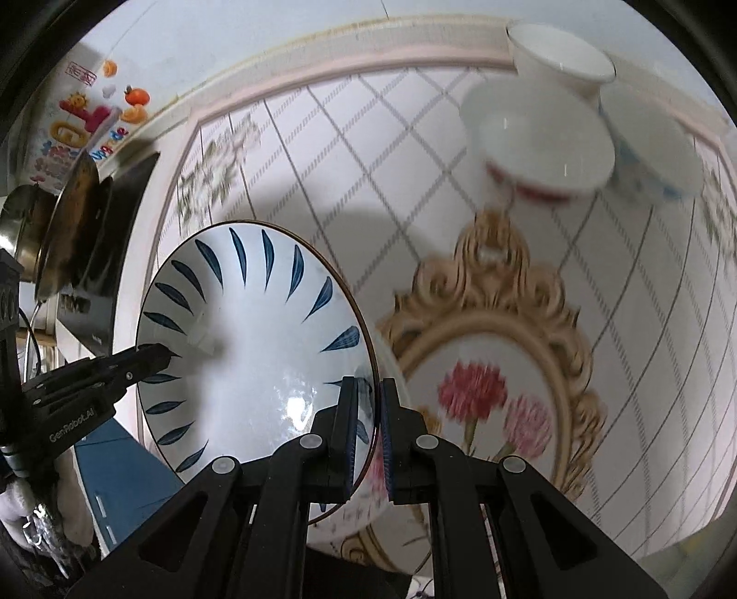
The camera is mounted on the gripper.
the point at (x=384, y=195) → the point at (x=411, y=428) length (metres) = 0.19
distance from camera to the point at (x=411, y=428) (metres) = 0.09
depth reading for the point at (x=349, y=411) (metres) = 0.09
